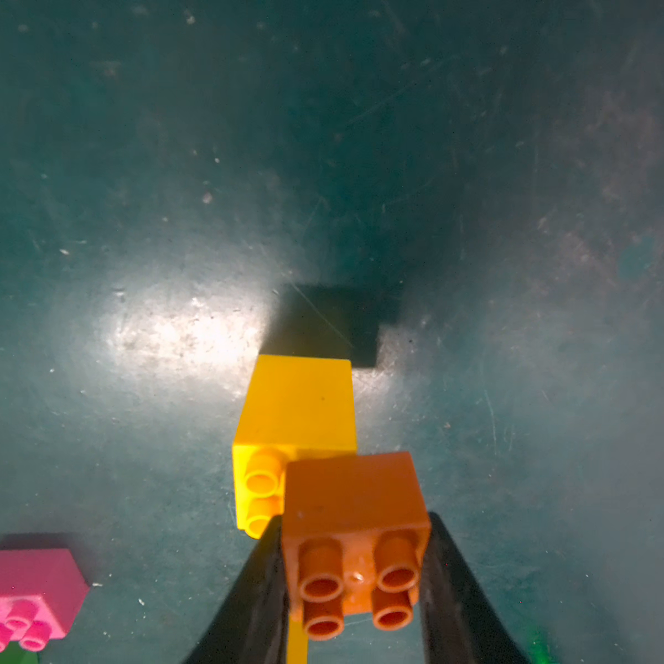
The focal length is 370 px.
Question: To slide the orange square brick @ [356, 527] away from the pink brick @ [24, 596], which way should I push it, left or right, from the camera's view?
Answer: right

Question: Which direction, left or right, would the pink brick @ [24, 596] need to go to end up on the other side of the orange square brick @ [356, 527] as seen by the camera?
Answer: right

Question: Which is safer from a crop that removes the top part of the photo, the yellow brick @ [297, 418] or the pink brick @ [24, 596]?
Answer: the pink brick

